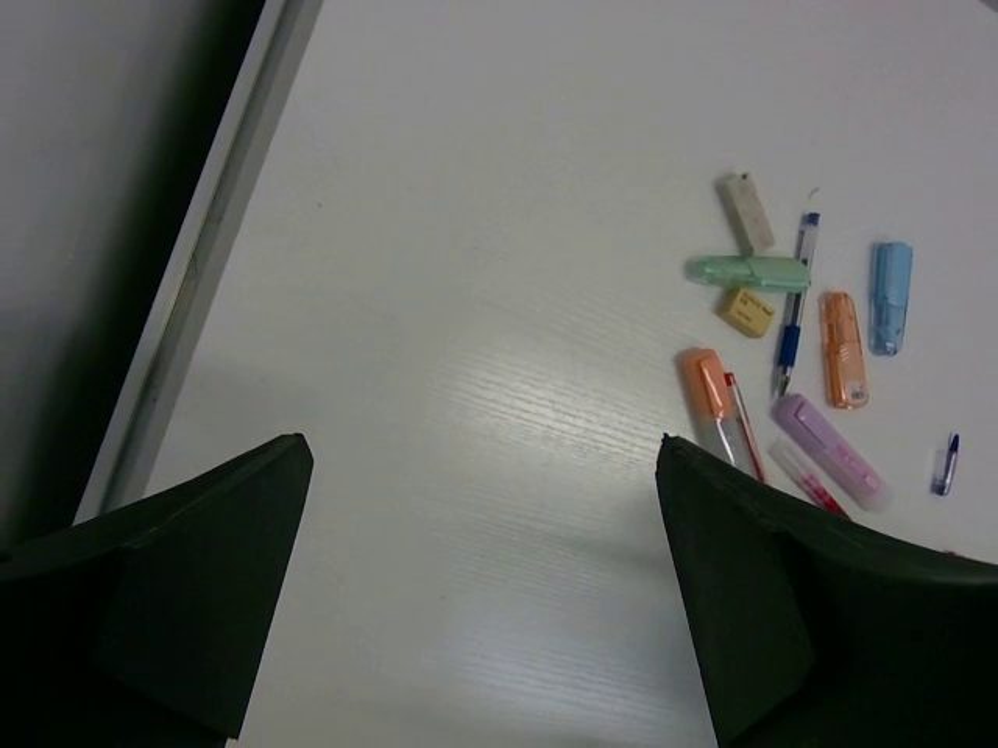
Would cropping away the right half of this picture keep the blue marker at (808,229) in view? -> no
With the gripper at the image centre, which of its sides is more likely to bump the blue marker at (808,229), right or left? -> right
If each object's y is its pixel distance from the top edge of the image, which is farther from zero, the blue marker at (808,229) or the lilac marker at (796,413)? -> the lilac marker
